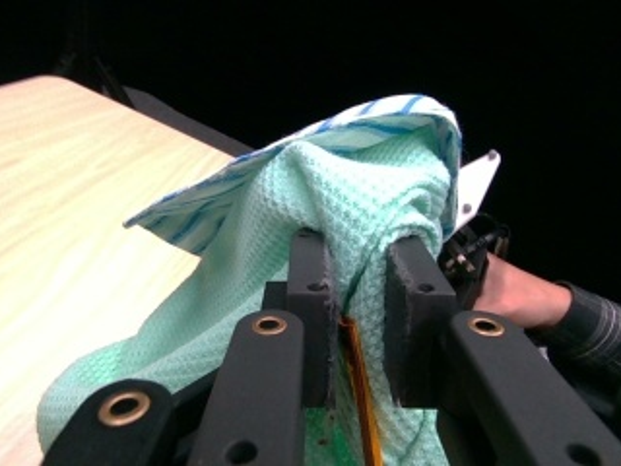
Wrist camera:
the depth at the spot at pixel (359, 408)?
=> About 9.1 centimeters.
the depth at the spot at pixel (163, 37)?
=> About 137.7 centimeters.
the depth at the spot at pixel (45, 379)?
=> About 26.3 centimeters.
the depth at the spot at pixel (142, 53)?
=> About 144.6 centimeters.
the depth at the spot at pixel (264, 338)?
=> About 6.8 centimeters.
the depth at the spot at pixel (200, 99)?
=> About 145.5 centimeters.
